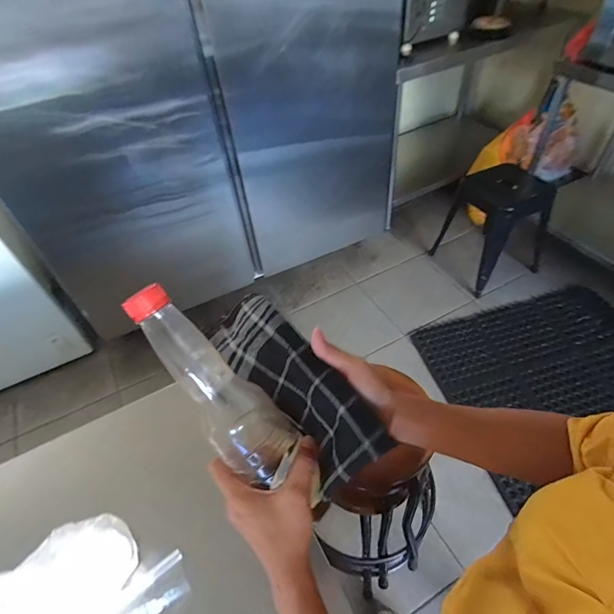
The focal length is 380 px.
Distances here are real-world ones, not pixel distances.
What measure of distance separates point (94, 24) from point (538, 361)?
183.7 centimetres

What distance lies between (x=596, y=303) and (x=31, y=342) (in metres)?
2.386

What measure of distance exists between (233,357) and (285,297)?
1466 mm

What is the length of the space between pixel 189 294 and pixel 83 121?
30.17 inches

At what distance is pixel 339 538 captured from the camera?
952mm

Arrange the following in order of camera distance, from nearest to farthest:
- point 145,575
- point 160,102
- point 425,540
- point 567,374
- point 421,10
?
point 145,575, point 425,540, point 160,102, point 567,374, point 421,10

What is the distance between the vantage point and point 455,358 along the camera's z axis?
153.6cm

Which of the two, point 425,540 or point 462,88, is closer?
point 425,540

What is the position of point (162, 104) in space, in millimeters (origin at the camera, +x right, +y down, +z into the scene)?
(-472, -659, 1282)

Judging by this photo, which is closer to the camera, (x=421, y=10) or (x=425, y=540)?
(x=425, y=540)

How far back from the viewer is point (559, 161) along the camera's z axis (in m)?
2.035

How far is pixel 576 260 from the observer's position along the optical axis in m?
1.708

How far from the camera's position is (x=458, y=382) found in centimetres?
145.6

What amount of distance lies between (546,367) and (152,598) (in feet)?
5.022

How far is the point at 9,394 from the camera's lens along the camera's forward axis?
1.635 meters

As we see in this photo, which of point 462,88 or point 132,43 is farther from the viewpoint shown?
point 462,88

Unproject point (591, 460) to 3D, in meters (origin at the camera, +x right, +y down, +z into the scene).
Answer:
(0.239, 0.129, 0.315)

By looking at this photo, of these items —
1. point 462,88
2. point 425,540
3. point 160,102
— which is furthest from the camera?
point 462,88

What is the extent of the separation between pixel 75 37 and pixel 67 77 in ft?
0.377

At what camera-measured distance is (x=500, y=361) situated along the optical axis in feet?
4.935

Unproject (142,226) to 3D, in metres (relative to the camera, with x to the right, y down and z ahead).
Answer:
(-0.641, -0.312, 1.519)

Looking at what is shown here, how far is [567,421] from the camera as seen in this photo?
0.348m

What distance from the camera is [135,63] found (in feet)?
3.851
